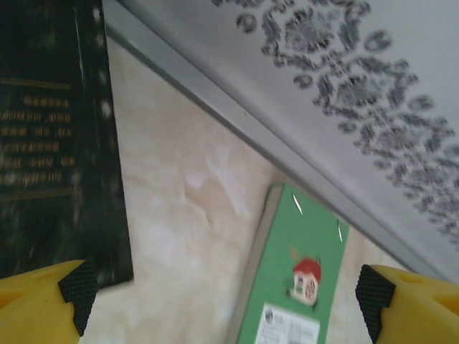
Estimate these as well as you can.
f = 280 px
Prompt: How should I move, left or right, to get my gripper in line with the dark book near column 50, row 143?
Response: Pretty sure it's left.

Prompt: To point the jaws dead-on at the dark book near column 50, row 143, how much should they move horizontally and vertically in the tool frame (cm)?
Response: In the gripper's own frame, pointing the fingers straight at the dark book near column 50, row 143 calls for a shift of 8.5 cm to the left and 2.6 cm up.

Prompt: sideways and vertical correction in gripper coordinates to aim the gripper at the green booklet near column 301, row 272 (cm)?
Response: It's 5.8 cm to the right and 9.2 cm down in the gripper's frame.

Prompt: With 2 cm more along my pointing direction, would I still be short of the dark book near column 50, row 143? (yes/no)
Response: Yes

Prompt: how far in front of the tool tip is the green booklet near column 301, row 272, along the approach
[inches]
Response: 3.7 in from the fingertips.

